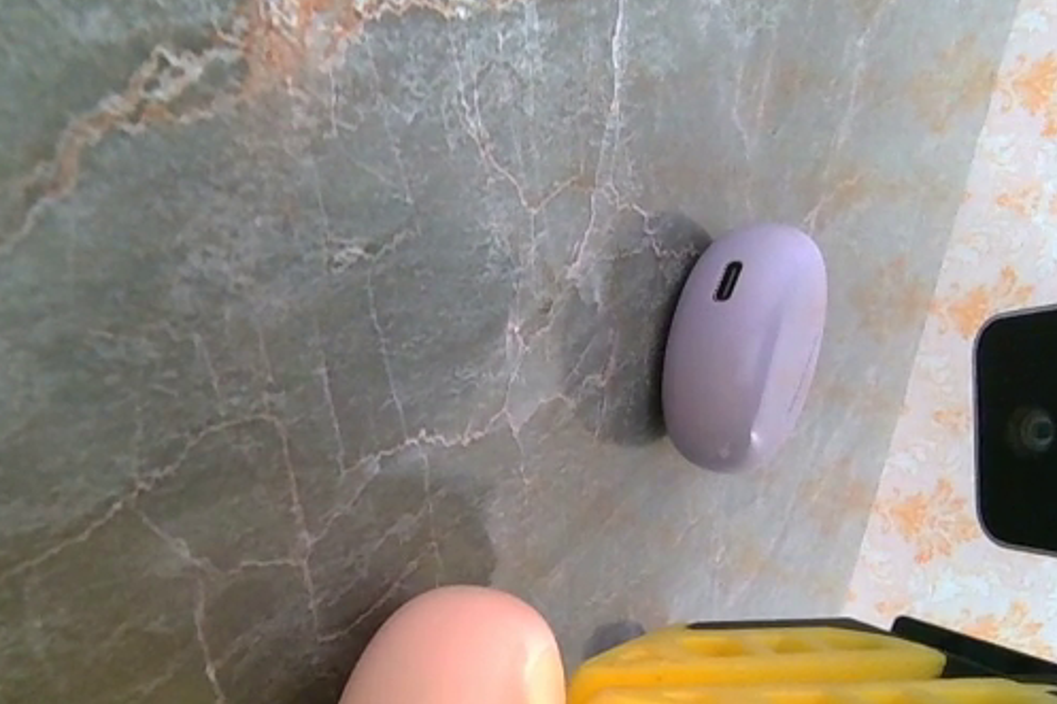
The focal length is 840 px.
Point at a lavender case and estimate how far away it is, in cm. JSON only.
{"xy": [741, 347], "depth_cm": 14.7}
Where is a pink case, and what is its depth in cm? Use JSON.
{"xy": [443, 694], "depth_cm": 8.6}
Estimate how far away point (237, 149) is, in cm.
6.9
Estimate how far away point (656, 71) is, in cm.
12.8
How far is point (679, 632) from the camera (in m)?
0.15
